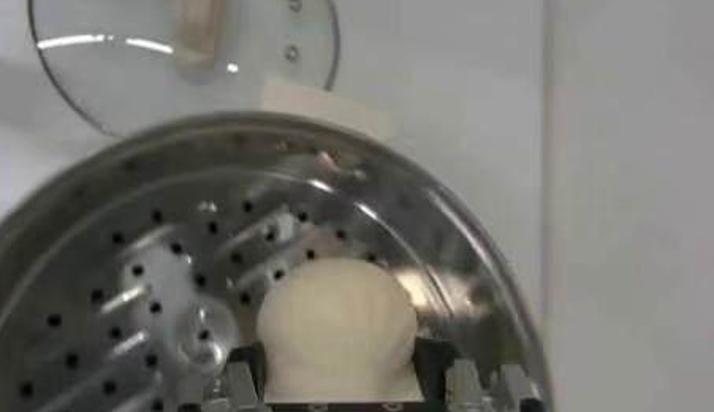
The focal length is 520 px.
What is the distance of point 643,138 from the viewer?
509mm

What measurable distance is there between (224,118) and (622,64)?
1.496ft

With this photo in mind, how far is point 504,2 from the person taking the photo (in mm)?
650

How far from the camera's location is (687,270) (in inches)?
17.25

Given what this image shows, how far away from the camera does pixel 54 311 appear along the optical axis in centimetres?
26.6

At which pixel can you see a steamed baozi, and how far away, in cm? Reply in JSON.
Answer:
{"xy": [338, 324], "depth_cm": 23.1}

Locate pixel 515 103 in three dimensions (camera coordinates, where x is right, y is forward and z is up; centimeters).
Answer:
(17.9, 61.5, 11.5)

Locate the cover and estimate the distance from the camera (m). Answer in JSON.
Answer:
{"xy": [181, 13], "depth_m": 0.451}

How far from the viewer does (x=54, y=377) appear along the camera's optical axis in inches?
10.15

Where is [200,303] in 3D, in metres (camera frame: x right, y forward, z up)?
(-0.092, 0.297, -0.057)

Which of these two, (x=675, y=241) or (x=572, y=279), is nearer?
(x=675, y=241)

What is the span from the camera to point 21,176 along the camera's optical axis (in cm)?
41.5

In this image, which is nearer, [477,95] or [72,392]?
[72,392]

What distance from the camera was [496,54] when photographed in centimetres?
62.4

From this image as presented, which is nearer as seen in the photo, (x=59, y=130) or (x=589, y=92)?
(x=59, y=130)

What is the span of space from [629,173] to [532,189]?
0.102m

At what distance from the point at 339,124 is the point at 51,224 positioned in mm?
157

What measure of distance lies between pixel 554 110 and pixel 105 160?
0.528 m

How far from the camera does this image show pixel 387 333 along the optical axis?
23.3 cm
